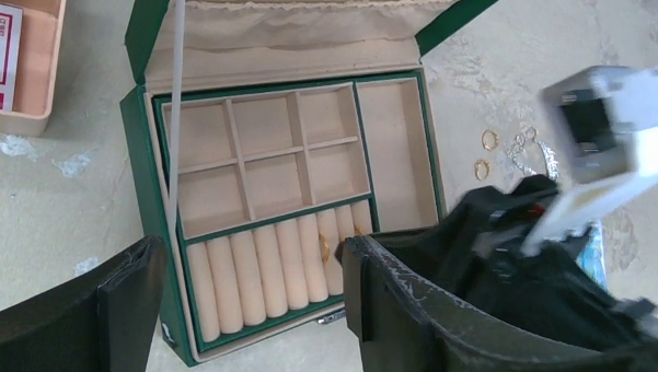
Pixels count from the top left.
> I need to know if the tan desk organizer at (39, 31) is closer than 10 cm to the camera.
no
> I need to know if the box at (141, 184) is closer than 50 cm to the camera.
yes
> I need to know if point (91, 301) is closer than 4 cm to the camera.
no
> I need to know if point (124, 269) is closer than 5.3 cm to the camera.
no
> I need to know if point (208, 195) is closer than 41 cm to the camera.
yes
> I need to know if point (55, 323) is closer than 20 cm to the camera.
yes
